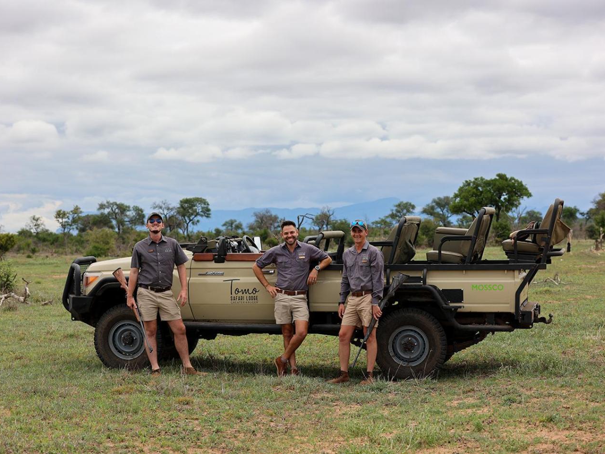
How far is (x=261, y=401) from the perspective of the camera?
7.47m

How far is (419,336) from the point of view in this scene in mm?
8495

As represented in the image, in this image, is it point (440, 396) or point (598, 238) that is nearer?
point (440, 396)

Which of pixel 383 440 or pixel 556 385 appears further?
pixel 556 385

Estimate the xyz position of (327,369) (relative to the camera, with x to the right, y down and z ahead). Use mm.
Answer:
(322, 1841, 9554)

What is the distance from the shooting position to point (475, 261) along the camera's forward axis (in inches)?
351

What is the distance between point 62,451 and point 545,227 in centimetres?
581

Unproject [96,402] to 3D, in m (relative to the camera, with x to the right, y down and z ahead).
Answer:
(-2.05, 1.74, 7.29)

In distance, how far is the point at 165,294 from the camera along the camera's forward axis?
8.71 metres

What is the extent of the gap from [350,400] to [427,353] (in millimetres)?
1286

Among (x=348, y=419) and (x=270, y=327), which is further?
(x=270, y=327)

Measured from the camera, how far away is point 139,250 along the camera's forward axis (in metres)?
8.66

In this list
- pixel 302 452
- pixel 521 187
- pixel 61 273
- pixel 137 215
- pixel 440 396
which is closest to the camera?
pixel 302 452

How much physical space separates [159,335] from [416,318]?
3136 mm

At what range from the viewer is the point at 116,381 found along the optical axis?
8228 millimetres

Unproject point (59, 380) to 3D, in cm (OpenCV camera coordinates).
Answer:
(-281, 177, 848)

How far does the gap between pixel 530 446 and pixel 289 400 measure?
8.41 ft

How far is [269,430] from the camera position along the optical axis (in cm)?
649

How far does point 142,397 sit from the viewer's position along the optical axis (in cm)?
750

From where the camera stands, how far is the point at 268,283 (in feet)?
28.5

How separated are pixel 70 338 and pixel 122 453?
6902 mm

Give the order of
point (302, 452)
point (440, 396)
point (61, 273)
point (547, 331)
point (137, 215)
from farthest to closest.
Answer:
point (137, 215), point (61, 273), point (547, 331), point (440, 396), point (302, 452)

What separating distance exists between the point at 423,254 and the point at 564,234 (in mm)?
22106
